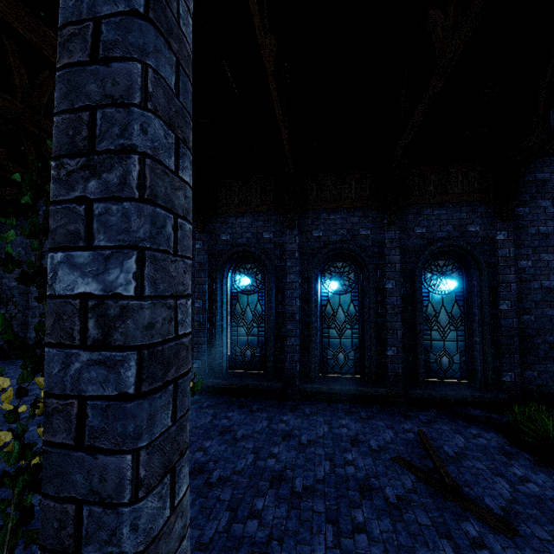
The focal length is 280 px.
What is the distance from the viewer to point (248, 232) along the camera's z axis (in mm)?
9000

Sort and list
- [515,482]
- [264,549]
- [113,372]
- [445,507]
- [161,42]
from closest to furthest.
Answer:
[113,372]
[161,42]
[264,549]
[445,507]
[515,482]

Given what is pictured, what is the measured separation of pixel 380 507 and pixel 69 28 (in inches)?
239

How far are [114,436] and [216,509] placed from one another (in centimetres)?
431

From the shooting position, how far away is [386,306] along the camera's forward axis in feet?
26.7

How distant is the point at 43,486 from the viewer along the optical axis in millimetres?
1117

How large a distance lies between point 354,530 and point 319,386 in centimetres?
419

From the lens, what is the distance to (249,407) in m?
7.98

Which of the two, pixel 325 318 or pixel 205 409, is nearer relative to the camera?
pixel 205 409

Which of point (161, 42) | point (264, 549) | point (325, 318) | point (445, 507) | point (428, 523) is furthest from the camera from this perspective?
point (325, 318)

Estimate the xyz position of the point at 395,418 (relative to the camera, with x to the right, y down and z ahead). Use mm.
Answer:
(3093, 3704, 7250)

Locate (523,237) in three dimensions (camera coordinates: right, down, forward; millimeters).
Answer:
(6873, -1099, 7730)

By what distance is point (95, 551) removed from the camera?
1.05m

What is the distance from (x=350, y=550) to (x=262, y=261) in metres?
6.75

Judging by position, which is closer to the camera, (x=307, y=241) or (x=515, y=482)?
(x=515, y=482)

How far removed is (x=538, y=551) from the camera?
3.52m

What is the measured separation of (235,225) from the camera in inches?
358

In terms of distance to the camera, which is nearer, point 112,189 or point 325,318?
point 112,189

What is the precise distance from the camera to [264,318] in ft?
30.1

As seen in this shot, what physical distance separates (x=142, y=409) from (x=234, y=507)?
436 centimetres

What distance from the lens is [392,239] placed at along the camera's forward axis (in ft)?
27.0

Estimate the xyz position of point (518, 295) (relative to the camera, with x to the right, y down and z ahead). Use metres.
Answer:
(6.68, 0.52, 7.67)

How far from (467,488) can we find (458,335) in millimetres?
4553
